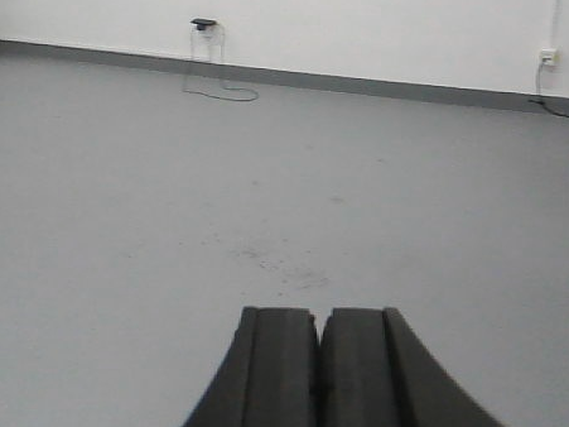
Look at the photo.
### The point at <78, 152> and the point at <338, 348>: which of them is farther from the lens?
point at <78, 152>

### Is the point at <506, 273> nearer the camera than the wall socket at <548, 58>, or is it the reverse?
point at <506, 273>

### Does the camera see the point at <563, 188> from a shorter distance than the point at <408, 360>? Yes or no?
No.

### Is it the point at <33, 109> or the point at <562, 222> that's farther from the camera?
point at <33, 109>

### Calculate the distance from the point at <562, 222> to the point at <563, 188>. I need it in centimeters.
30

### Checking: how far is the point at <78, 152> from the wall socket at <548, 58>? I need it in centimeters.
227

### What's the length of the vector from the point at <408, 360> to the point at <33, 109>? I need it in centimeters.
363

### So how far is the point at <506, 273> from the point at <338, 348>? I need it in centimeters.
181

